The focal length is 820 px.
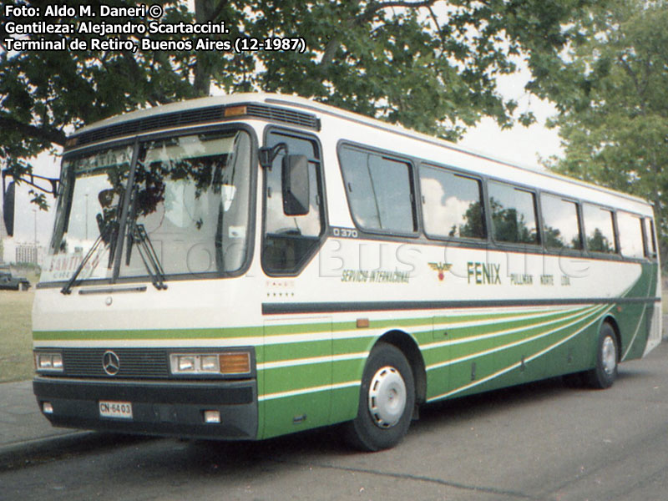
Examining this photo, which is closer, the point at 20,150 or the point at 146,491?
the point at 146,491

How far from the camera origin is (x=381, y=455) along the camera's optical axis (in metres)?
7.44

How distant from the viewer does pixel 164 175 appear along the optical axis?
6723mm

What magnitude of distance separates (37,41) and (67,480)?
6311 mm

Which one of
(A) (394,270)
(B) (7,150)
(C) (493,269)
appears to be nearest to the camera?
(A) (394,270)

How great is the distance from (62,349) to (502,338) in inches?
206

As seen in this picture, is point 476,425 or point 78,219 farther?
point 476,425

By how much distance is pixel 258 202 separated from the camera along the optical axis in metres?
6.42

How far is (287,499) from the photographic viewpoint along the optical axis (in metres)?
5.98

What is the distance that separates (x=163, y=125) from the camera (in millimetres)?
6871

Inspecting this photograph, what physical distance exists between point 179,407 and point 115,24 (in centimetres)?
628

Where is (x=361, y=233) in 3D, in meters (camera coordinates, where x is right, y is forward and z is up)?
(0.25, 7.51, 0.16)

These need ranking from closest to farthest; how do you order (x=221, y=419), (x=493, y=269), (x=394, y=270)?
(x=221, y=419) < (x=394, y=270) < (x=493, y=269)

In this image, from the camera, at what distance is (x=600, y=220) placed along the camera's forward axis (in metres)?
13.0

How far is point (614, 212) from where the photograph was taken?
13.6m

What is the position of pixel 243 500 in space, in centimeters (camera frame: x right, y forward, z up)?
(-66, 599, -183)

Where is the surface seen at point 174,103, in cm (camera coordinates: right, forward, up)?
(-137, 703, 126)

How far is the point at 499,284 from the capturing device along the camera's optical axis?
9844 mm

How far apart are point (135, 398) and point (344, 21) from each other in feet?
28.8

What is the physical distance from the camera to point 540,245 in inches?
433

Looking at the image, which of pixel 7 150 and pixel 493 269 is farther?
pixel 7 150

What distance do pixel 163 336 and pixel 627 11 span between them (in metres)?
33.1

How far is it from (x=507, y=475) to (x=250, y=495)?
2064 mm
